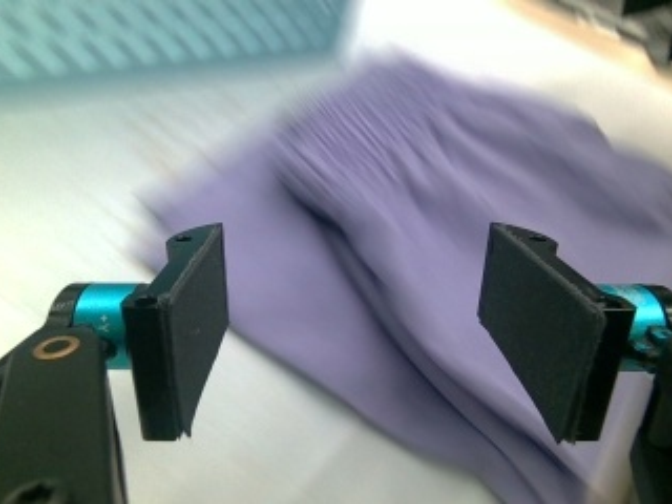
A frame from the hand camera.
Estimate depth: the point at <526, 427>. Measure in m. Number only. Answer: 0.167
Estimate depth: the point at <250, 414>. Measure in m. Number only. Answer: 0.157
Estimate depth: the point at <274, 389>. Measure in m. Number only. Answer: 0.164
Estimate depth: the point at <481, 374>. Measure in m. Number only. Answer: 0.177
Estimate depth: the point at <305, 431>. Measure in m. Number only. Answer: 0.157
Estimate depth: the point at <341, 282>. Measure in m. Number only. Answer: 0.203
